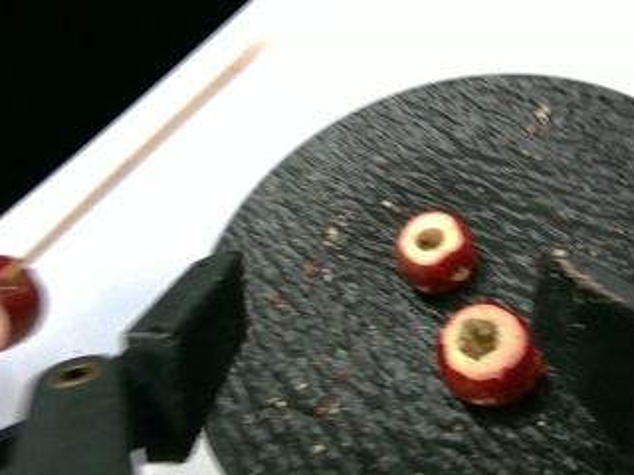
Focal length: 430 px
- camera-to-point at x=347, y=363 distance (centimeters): 16.5
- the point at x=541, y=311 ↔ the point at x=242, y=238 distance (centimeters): 15.8
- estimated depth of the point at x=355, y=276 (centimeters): 18.9
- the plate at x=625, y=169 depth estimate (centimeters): 14.7
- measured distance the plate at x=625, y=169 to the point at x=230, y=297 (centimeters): 14.7
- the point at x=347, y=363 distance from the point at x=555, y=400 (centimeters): 7.3
